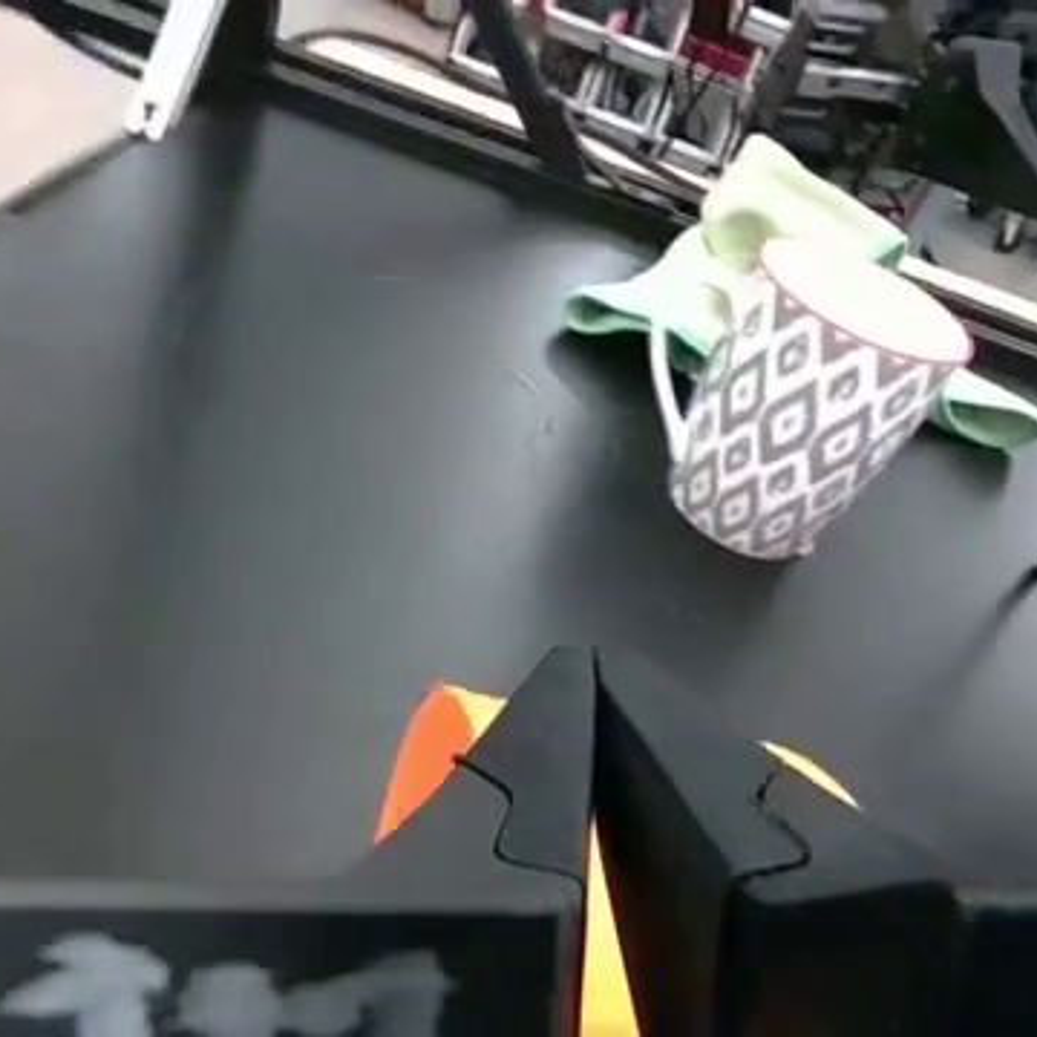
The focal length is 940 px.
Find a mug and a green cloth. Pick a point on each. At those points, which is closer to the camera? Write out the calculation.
Mug: at (845, 347), depth ≈ 31.1 cm
Green cloth: at (767, 203), depth ≈ 48.9 cm
Depths: 31.1 < 48.9
Closer: mug
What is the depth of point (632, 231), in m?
0.607
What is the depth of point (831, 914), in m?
0.043
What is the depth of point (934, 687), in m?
0.354
